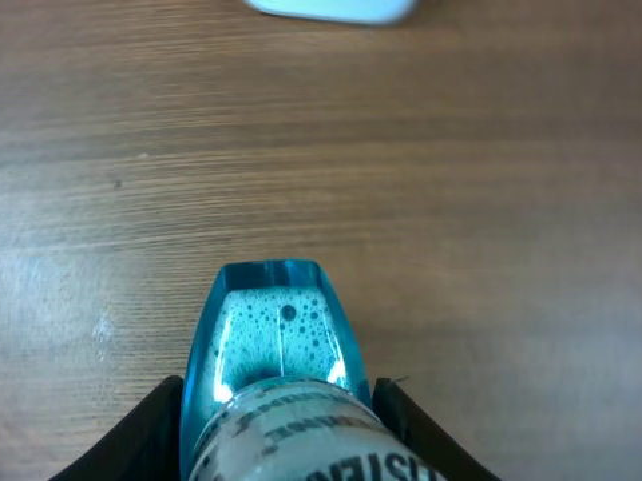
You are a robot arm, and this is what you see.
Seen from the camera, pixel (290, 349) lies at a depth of 85 mm.
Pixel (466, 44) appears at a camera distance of 245 mm.
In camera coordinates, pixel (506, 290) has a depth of 224 mm.
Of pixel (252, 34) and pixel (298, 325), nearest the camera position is pixel (298, 325).
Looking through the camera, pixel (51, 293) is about 204 mm away.
